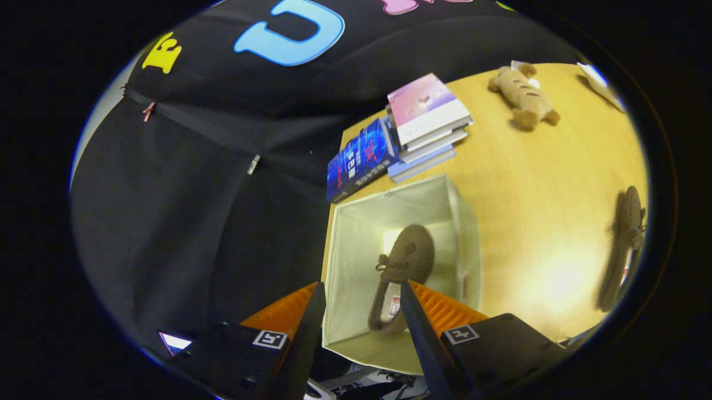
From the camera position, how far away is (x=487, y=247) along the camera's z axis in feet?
0.932

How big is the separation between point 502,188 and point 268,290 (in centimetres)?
92.8

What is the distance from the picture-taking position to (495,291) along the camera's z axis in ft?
0.781

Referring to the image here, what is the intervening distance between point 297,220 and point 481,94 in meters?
0.948

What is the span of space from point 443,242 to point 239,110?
0.951 meters

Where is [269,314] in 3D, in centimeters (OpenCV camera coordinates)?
(-4.9, 7.2, 8.6)

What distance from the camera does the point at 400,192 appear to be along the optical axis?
26.4cm

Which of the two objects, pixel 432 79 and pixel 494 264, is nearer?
pixel 494 264

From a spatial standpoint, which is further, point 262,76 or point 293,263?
point 293,263

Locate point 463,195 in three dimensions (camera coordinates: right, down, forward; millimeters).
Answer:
(212, -13, 355)

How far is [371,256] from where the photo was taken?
36.0cm

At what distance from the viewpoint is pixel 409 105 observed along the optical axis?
42.2 centimetres

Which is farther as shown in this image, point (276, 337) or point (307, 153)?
point (307, 153)

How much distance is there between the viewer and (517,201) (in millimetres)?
267

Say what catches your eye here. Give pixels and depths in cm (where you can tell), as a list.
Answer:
- plush toy [522,96]
- open storage box [357,247]: 33.4 cm

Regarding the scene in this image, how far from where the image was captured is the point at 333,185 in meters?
0.615

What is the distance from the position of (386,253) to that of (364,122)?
58.7 centimetres

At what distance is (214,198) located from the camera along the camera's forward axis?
0.741 m
